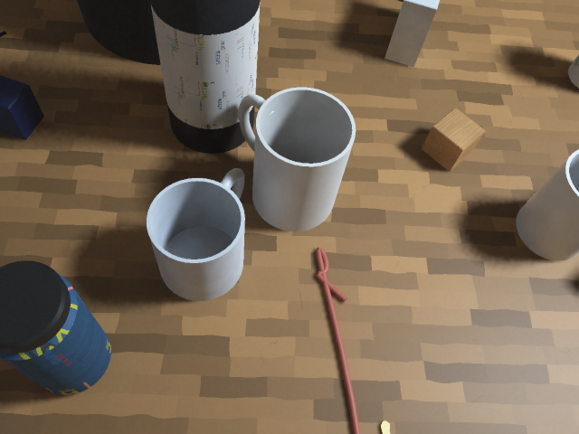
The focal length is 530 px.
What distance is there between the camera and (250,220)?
51.2 cm

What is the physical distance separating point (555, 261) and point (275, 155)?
0.303 metres

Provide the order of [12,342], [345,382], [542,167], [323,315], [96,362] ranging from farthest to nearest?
[542,167]
[323,315]
[345,382]
[96,362]
[12,342]

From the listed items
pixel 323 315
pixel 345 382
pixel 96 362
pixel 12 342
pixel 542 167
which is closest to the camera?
pixel 12 342

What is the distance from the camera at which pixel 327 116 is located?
1.547 feet

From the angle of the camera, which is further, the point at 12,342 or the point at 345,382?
the point at 345,382

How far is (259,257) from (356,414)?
0.527 ft

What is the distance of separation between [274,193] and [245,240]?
64 millimetres

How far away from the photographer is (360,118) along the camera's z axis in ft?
1.922

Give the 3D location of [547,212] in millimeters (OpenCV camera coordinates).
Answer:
(234, -4, 484)

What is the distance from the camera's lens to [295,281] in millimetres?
485

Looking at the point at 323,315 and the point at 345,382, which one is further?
the point at 323,315

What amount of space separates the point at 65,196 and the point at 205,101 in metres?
0.164

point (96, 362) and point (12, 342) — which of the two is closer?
point (12, 342)

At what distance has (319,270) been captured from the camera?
488 millimetres

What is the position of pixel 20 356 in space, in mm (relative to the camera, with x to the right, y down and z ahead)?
(-162, 84, 322)

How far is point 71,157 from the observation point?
52.8cm

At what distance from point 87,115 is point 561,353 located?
1.682 feet

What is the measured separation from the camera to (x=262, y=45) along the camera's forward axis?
0.627m

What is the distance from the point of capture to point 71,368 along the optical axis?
1.207ft

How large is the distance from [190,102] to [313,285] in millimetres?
199

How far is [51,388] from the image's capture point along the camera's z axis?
395mm

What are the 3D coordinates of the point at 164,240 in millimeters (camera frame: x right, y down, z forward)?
(-111, 21, 474)
